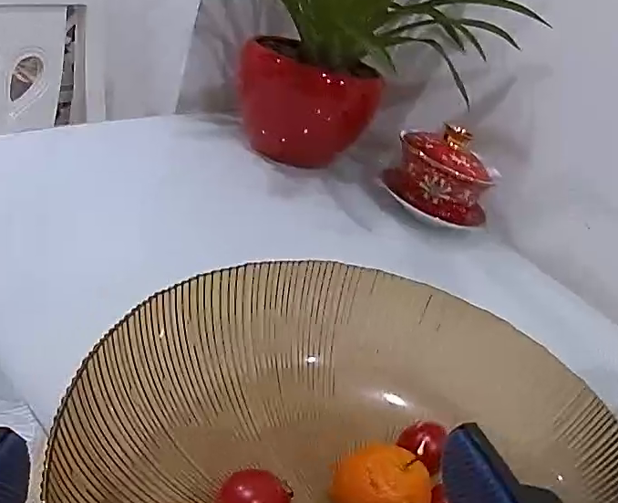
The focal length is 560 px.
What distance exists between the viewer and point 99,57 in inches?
23.01

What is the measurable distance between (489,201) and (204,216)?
33.2 cm

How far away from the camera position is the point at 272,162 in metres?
0.58

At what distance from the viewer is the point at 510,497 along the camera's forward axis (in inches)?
3.43

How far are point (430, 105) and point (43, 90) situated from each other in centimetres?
43.5

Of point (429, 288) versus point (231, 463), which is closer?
point (231, 463)

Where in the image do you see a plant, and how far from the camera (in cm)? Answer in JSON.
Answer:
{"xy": [336, 8], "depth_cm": 49.5}

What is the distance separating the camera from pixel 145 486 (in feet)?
0.65

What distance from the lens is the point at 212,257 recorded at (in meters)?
0.39

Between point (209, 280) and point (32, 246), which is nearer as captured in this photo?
point (209, 280)

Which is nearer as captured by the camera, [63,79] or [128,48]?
[63,79]

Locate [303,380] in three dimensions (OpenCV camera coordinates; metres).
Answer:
(-0.002, 0.064, 0.276)

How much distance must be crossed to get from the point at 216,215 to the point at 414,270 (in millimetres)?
174

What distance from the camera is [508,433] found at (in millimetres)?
280

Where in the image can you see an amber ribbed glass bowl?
(252, 326)

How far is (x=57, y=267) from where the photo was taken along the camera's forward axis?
12.77 inches

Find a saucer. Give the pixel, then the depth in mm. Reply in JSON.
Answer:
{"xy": [455, 214], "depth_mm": 541}

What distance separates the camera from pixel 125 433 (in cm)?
19.5

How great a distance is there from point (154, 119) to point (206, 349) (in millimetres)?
412

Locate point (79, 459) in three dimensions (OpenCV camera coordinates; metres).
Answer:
(-0.073, 0.068, 0.163)
